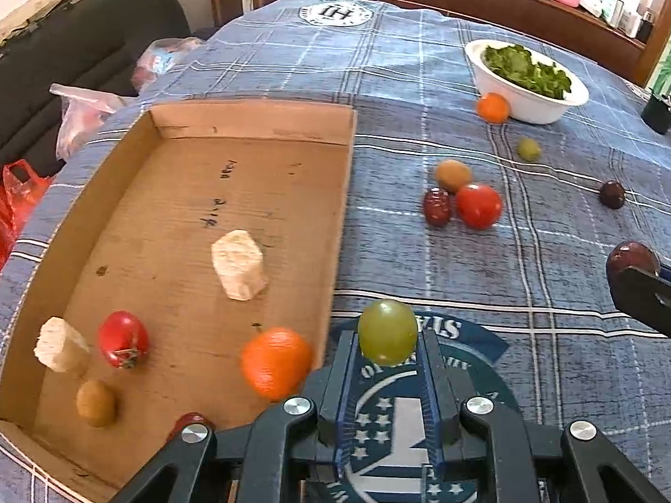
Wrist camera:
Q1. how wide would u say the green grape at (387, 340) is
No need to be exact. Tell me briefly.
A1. 21 mm or so.

